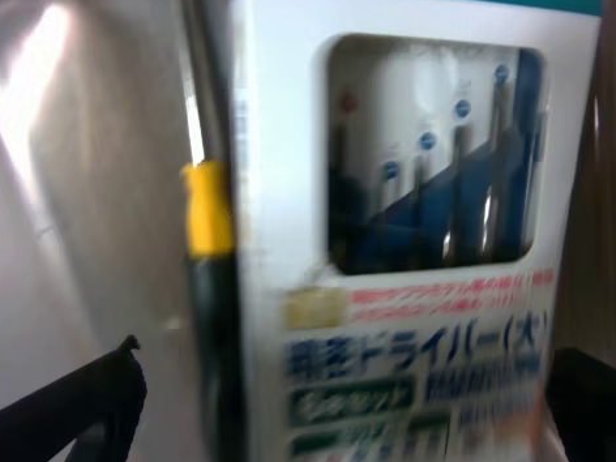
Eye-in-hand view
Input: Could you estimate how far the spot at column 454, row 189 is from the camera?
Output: Around 4 inches.
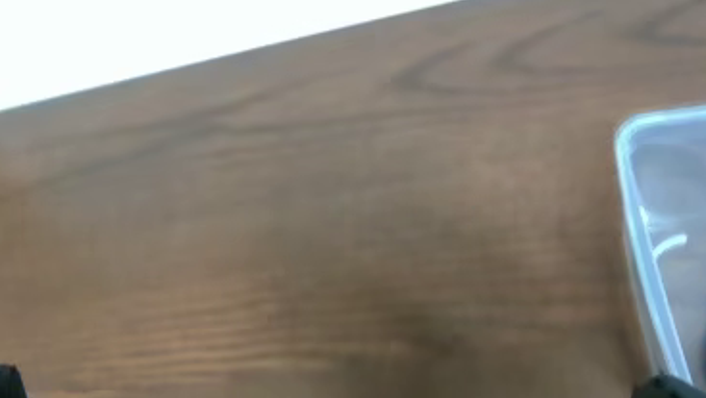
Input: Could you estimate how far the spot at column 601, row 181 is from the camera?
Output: Around 17 inches.
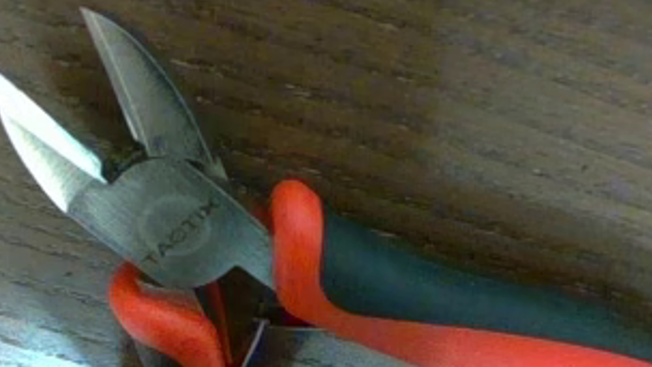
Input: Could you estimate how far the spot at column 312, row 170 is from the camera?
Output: Around 3 inches.
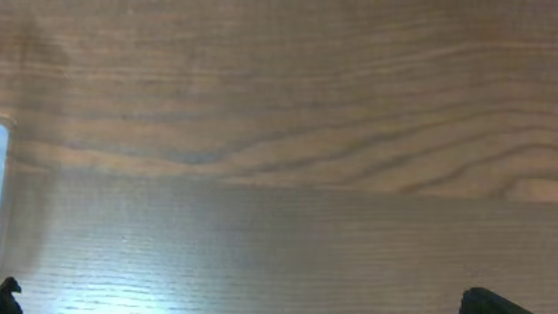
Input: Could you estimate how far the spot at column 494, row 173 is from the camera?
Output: Around 14 inches.
